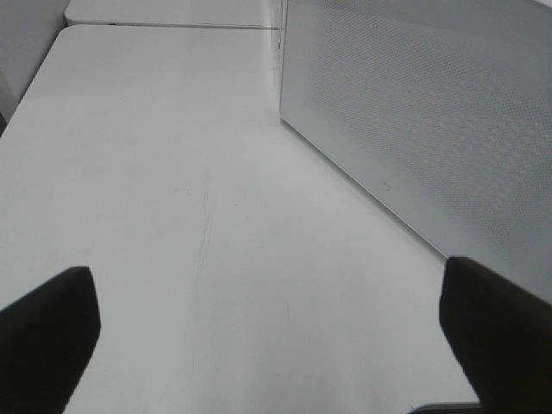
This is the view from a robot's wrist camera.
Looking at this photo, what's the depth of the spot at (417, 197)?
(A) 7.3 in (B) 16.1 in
B

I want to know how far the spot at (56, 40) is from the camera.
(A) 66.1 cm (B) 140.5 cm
A

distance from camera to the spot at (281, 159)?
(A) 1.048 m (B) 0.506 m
B

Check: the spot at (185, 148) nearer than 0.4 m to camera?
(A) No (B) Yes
A

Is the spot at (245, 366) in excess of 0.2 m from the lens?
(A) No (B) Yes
B

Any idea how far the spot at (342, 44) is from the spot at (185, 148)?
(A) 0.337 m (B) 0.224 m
B

